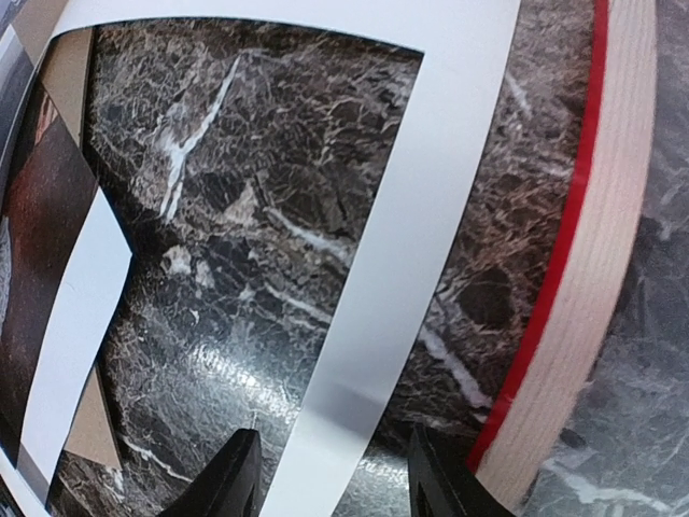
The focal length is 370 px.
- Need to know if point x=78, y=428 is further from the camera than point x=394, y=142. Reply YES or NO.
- YES
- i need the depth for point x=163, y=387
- 13.8cm
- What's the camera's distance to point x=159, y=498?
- 14.3cm
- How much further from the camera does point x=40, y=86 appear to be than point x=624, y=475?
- 10.5cm
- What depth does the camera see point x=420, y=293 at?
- 10.4cm
